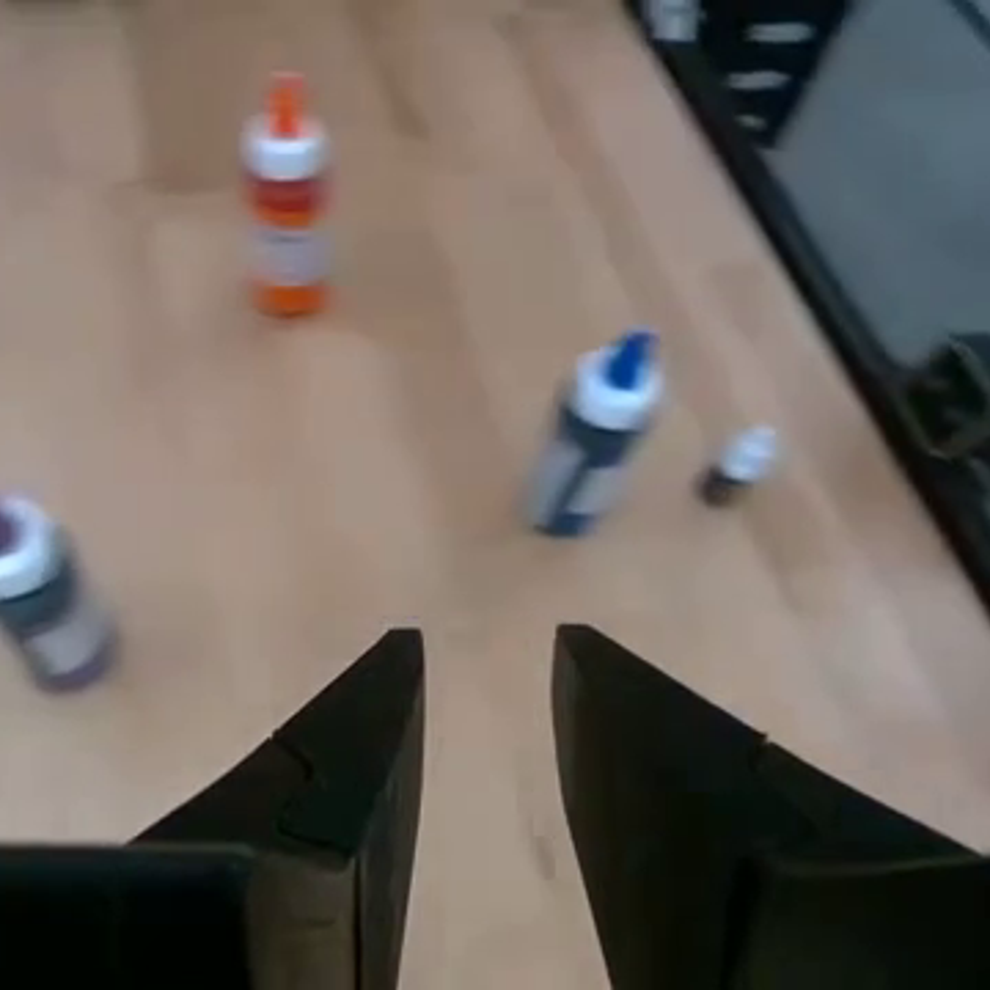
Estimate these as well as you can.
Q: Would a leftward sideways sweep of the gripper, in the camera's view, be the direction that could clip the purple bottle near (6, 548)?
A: yes
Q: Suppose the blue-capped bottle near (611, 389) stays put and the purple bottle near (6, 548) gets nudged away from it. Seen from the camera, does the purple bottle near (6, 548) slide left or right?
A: left
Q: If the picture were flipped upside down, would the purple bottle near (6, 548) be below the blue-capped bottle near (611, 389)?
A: no
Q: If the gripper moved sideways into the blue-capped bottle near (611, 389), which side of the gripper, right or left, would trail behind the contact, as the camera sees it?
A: left
